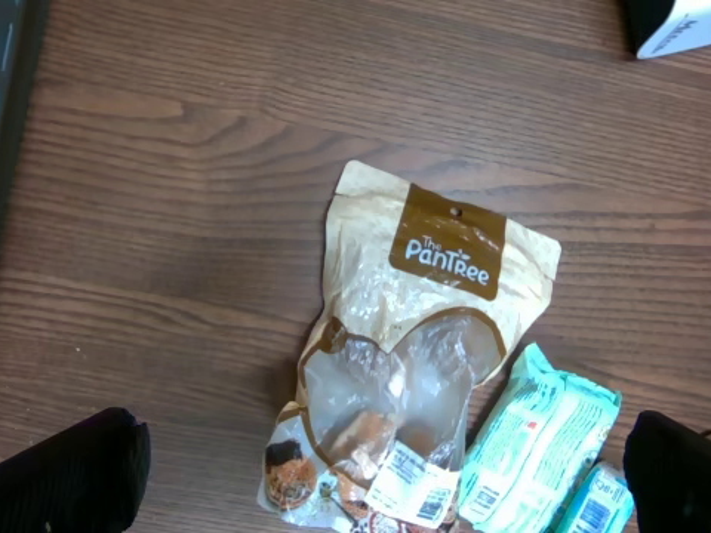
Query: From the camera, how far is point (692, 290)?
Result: Approximately 12.9 in.
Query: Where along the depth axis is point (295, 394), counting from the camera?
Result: Approximately 11.7 in.
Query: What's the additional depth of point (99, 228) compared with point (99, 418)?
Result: Approximately 8.6 in.
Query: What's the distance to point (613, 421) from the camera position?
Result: Approximately 11.7 in.
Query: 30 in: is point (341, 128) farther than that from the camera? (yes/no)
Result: No.
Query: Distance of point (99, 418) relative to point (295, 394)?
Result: Approximately 8.5 in.
